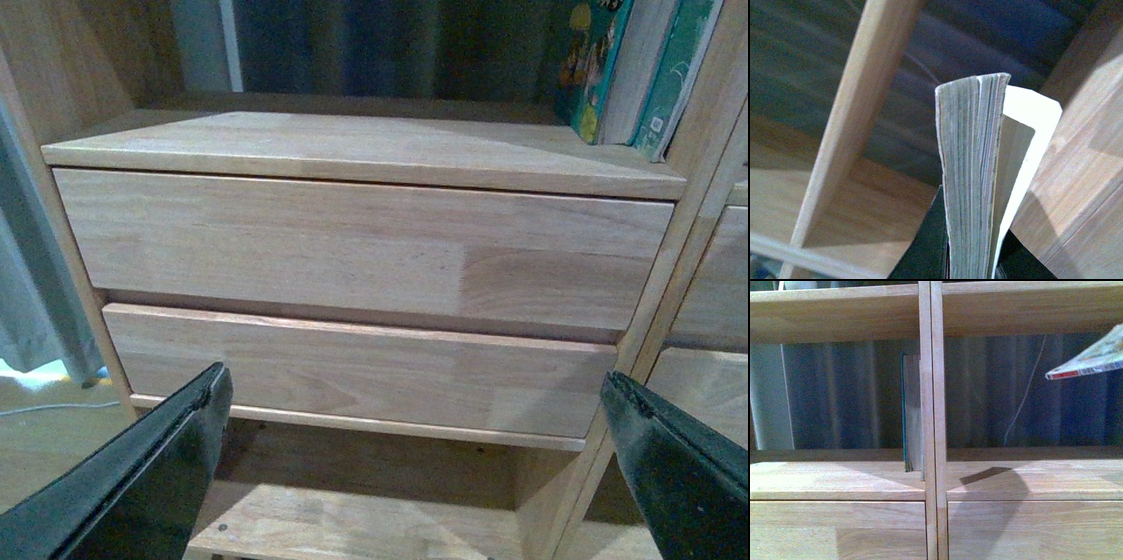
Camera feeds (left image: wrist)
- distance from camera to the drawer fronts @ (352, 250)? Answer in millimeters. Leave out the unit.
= 422
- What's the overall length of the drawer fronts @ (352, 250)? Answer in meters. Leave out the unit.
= 0.534
